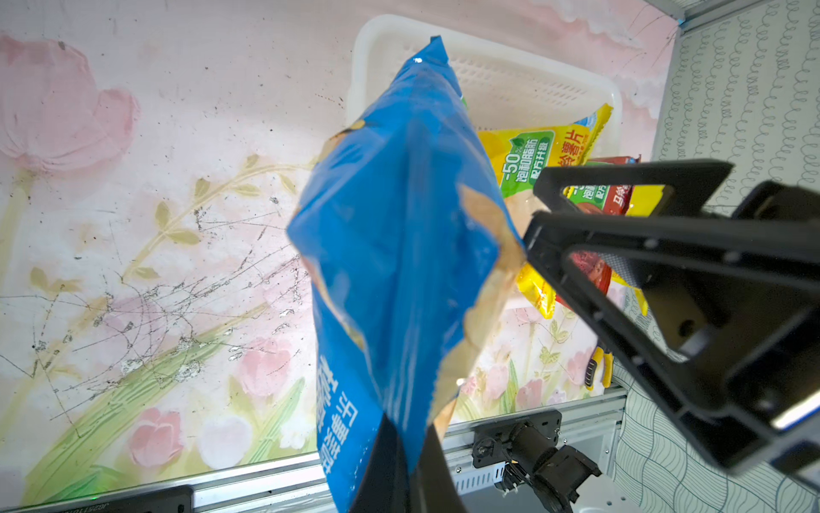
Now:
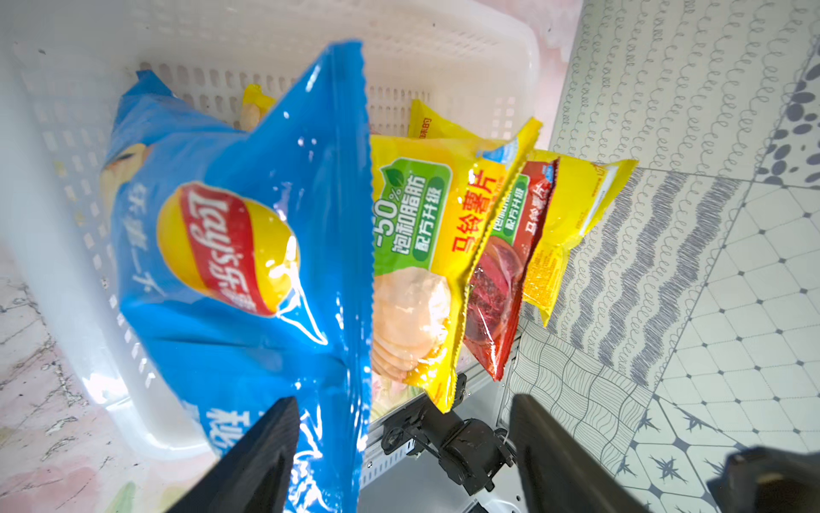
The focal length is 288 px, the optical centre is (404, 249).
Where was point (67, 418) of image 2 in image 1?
[290, 310]
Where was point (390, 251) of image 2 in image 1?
[514, 181]
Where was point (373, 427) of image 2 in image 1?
[463, 429]
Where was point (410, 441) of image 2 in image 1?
[499, 468]
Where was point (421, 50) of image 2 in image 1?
[528, 101]
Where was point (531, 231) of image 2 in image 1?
[618, 203]
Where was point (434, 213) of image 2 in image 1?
[543, 156]
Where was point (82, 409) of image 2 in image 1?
[297, 306]
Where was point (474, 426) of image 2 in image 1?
[566, 452]
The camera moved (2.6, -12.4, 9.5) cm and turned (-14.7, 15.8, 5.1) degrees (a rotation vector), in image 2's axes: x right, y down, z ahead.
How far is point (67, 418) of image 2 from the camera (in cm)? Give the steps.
In image 1: (290, 310)
Lens distortion: small, but non-square pixels can throw off triangulation
Estimated depth ≈ 22.1 cm
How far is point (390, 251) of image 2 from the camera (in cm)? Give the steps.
In image 1: (514, 181)
Lens distortion: small
With the camera's turn undone = (514, 181) rotated by (14.7, -15.8, -5.1) degrees = (426, 96)
Disparity in y = 96 − 251 = -155 px
Pixels from centre = 96 − 249 = -153 px
Depth = (focal length × move down − pixels from centre × move ahead) ÷ disparity = (288 × (-12.4) − (-153) × 9.5) ÷ (-155) = (-3571.2 − (-1453.5)) ÷ (-155) = -2117.7 ÷ (-155) = 13.7 cm
